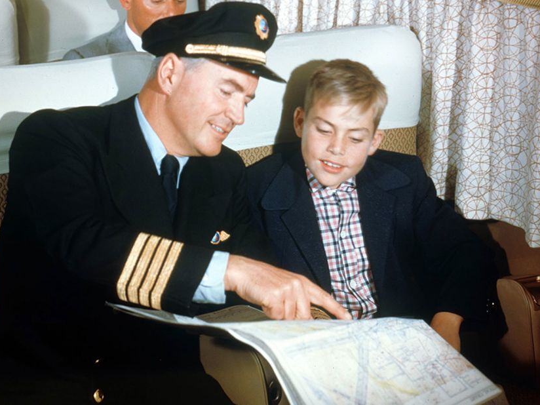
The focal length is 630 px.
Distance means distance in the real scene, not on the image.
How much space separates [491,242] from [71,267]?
0.96 meters

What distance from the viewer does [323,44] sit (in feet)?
4.13

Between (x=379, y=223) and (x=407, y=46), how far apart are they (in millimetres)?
392

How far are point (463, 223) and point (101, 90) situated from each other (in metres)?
0.73

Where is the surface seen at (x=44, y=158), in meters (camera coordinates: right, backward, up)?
(-0.32, -0.88, 0.06)

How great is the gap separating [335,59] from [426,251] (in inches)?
16.4

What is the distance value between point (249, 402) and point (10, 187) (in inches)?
18.4

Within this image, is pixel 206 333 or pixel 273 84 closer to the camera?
pixel 206 333

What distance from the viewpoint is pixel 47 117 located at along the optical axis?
36.3 inches

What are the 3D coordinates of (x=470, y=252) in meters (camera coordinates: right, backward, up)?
(0.38, -1.19, -0.09)

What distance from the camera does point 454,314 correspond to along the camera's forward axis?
114 centimetres

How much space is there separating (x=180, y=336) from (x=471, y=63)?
2.73 ft

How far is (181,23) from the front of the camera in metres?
0.94

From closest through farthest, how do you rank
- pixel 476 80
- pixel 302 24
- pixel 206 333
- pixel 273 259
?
pixel 206 333 < pixel 273 259 < pixel 476 80 < pixel 302 24

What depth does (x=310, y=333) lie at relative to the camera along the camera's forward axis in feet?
2.51

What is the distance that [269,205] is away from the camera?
3.84 feet

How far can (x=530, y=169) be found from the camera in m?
1.32

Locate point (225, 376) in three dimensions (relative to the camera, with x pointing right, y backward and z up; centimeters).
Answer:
(-7, -96, -27)

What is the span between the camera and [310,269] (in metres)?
1.16

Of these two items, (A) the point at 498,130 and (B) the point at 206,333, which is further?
(A) the point at 498,130

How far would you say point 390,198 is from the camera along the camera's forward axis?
47.3 inches

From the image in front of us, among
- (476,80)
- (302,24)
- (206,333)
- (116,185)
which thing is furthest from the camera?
(302,24)

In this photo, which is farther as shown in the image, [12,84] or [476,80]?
[476,80]
